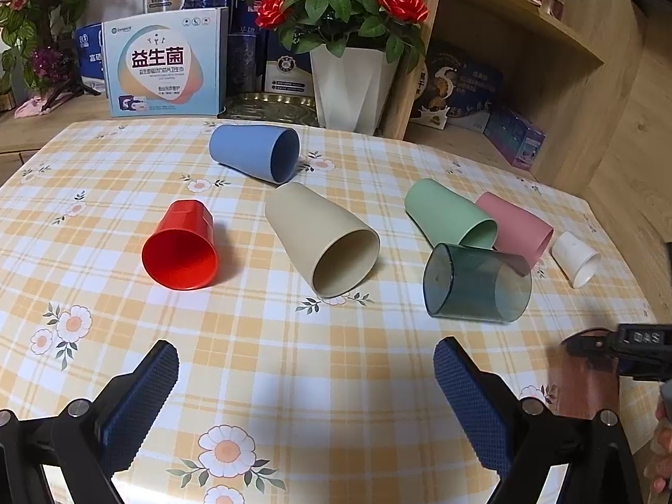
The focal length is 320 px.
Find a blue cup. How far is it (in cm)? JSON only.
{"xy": [264, 152], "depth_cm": 34.8}
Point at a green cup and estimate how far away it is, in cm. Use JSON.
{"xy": [445, 215], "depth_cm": 30.6}
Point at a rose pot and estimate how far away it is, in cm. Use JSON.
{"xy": [353, 84], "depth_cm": 48.9}
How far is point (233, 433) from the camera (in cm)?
18.6
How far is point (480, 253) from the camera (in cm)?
25.3
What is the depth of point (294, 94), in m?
0.744
